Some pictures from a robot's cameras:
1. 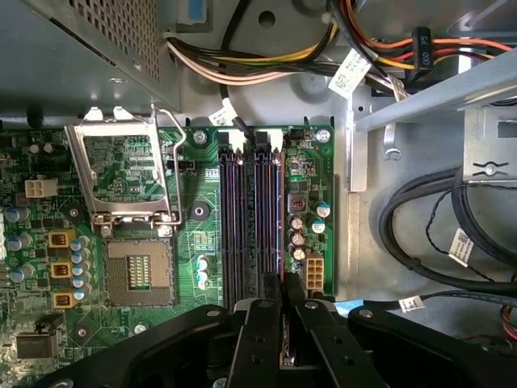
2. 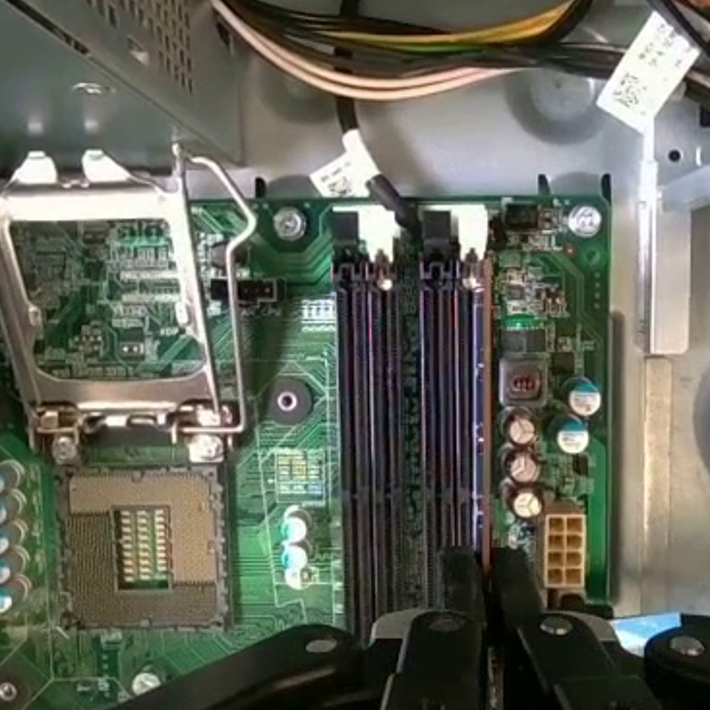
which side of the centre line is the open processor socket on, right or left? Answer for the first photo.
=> left
